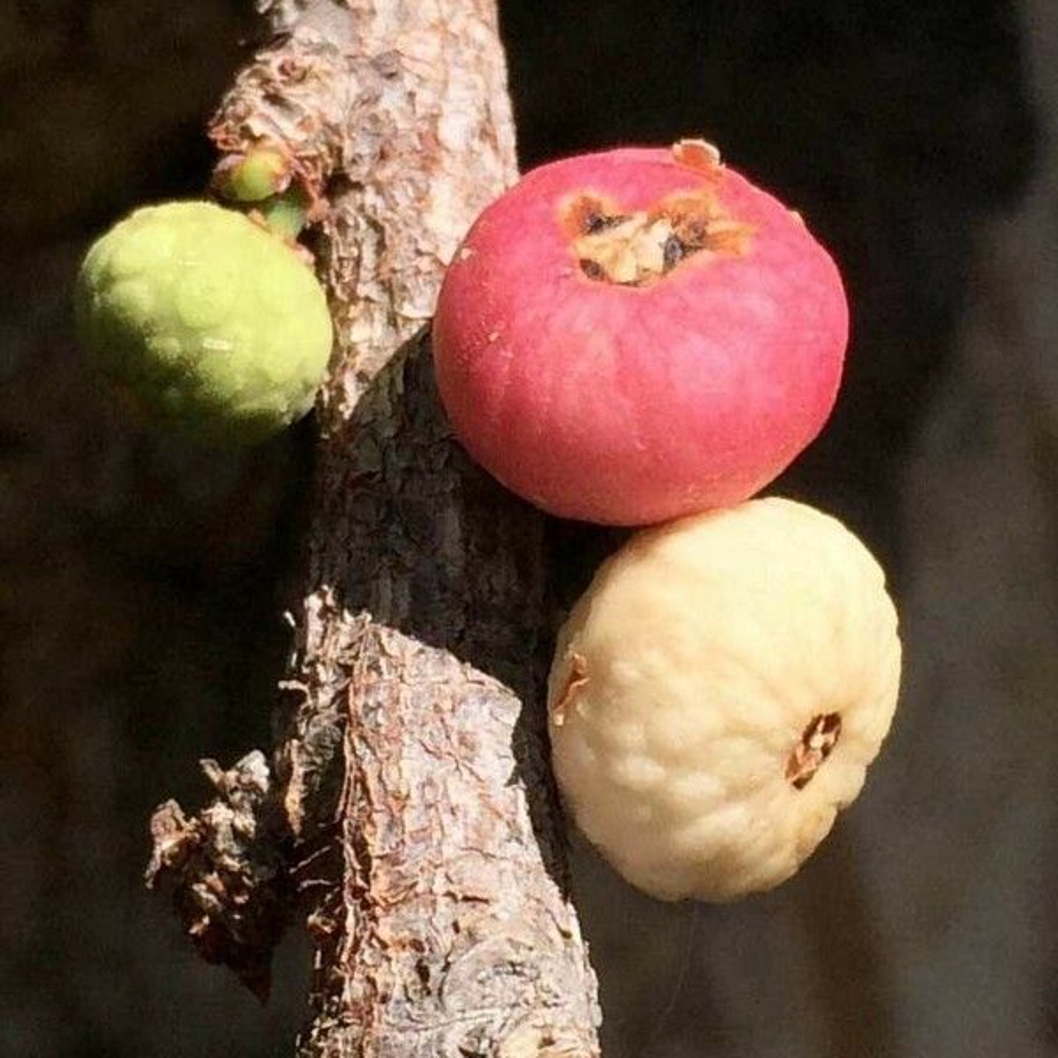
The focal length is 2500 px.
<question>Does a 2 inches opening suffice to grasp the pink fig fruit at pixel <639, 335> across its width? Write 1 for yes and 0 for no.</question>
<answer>1</answer>
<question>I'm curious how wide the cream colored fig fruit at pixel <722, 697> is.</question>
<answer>~1.0 inches</answer>
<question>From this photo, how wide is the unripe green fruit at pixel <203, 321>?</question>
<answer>~0.7 inches</answer>
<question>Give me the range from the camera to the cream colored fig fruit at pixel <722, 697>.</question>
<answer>~6.0 inches</answer>
